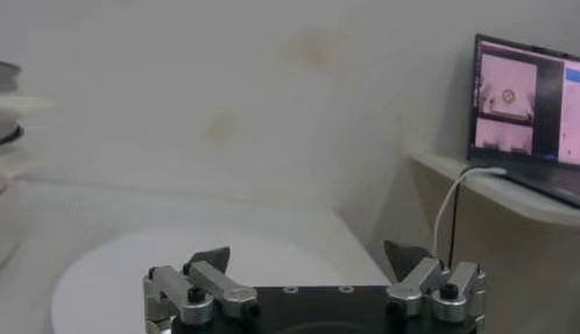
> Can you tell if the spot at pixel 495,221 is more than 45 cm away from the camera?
Yes
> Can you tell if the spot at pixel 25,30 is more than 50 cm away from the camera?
Yes
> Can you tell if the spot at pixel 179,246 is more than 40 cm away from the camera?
Yes
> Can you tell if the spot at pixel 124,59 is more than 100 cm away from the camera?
No
